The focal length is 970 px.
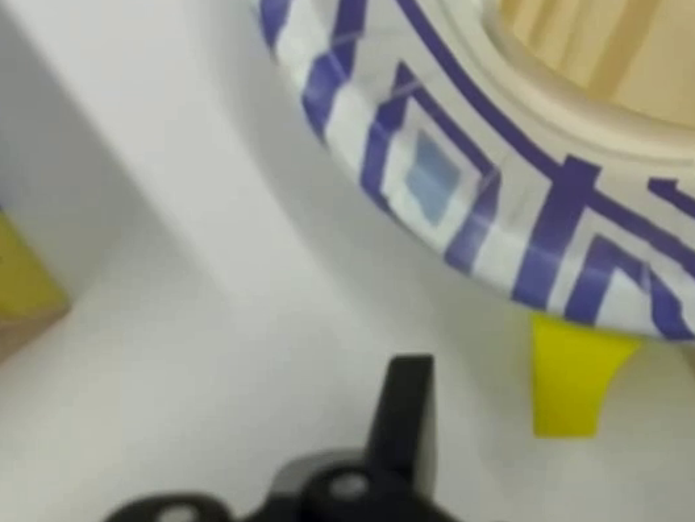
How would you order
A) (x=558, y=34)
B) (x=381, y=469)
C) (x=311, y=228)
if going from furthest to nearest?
(x=311, y=228), (x=558, y=34), (x=381, y=469)

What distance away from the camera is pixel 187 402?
202 mm

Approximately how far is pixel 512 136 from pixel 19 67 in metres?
0.099

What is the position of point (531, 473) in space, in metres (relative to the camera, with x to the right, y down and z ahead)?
(0.036, 0.042, 0.187)

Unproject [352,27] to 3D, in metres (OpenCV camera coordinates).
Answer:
(0.001, -0.036, 0.153)

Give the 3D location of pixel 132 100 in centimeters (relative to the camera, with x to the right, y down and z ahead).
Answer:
(-4.1, -3.1, 19.7)

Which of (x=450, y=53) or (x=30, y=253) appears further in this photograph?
(x=30, y=253)

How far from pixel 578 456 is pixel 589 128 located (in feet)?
0.210

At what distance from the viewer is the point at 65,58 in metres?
0.200

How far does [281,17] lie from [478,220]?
0.042 metres

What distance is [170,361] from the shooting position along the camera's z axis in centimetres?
20.1

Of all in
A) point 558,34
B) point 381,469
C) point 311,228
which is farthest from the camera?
point 311,228

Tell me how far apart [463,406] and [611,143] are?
0.059m

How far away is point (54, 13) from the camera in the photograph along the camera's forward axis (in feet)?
0.653

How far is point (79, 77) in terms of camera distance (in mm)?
199

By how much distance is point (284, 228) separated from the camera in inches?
7.61

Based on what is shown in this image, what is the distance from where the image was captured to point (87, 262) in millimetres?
203

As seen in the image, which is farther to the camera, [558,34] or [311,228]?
[311,228]

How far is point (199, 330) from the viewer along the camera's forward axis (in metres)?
0.199

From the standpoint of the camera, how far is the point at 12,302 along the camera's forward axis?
18.2 cm

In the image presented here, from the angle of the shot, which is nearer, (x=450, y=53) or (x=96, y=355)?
(x=450, y=53)

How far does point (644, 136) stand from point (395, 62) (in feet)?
0.160
